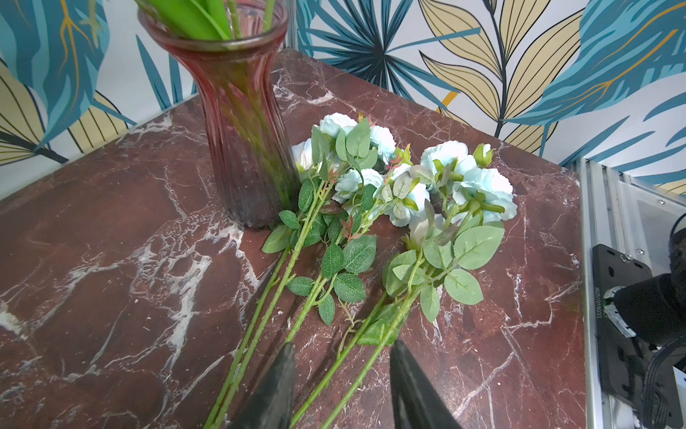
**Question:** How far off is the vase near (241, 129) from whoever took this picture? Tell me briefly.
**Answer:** Depth: 0.232 m.

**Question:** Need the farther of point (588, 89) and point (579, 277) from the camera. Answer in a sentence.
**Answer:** Point (588, 89) is farther.

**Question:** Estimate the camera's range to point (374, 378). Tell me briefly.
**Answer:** 0.248 m from the camera.

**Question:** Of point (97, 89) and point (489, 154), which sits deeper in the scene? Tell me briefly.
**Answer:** Looks like point (97, 89).

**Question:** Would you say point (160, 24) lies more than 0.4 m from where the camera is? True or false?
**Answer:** false

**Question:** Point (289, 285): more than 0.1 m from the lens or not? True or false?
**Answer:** true

